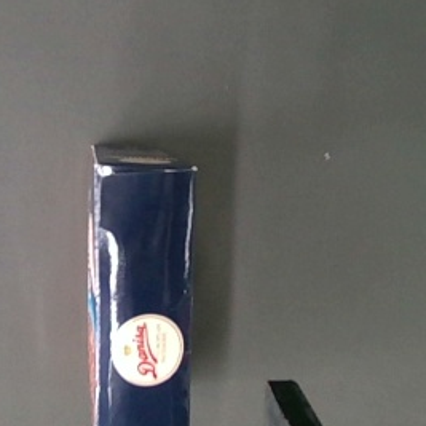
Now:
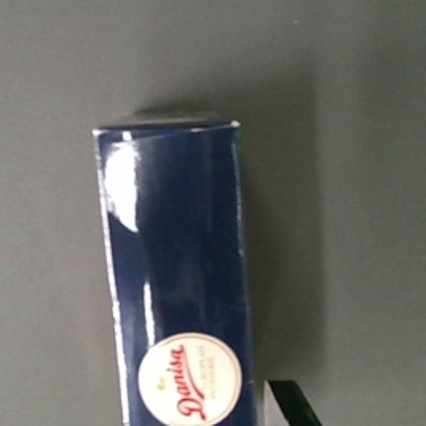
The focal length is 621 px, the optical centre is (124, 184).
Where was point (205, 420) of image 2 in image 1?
[155, 378]
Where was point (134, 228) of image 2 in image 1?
[117, 238]
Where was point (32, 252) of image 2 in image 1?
out of view
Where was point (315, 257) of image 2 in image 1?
[226, 270]
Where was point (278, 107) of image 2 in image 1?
[207, 151]
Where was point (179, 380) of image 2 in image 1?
[140, 348]
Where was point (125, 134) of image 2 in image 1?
[113, 169]
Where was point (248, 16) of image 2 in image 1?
[190, 78]
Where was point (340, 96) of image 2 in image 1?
[254, 146]
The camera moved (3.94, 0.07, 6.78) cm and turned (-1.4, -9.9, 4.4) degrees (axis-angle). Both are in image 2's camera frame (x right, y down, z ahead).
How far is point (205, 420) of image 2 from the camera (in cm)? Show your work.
Same point in image 1: (155, 378)
Lens distortion: small
Without the rotation = (155, 378) rotated by (1.4, 9.9, -4.4) degrees = (279, 359)
Shift in x = 279 - 205 = 74 px
Pixels from centre = 279 - 124 = 155 px
Depth = (focal length * move right - pixels from centre * move ahead) / shift = (621 * 3.94 - 155 * 6.78) / 74 = (2446.74 - 1050.9) / 74 = 1395.84 / 74 = 18.9 cm
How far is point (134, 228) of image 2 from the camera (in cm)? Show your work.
Same point in image 1: (117, 238)
Lens distortion: small
Without the rotation = (117, 238) rotated by (1.4, 9.9, -4.4) degrees = (229, 220)
Shift in x = 229 - 134 = 95 px
Pixels from centre = 229 - 124 = 105 px
Depth = (focal length * move right - pixels from centre * move ahead) / shift = (621 * 3.94 - 105 * 6.78) / 95 = (2446.74 - 711.9) / 95 = 1734.84 / 95 = 18.3 cm
